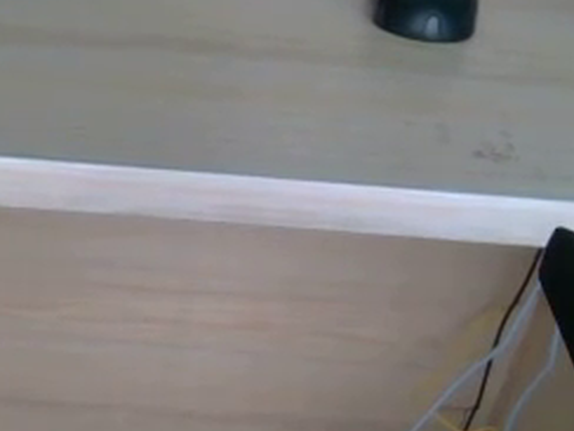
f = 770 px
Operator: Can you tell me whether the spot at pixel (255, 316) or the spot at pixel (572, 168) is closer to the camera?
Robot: The spot at pixel (572, 168)
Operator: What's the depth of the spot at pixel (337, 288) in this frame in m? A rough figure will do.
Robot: 0.86 metres
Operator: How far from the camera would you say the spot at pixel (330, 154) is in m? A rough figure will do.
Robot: 0.27 metres
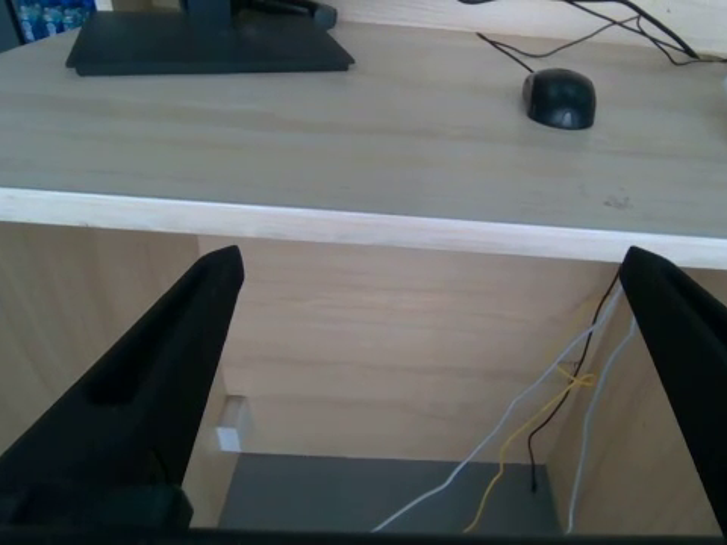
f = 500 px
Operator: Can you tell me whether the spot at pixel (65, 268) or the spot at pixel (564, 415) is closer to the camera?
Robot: The spot at pixel (65, 268)
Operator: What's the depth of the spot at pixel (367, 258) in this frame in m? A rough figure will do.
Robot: 0.80 metres
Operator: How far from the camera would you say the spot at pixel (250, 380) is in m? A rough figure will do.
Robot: 1.01 metres
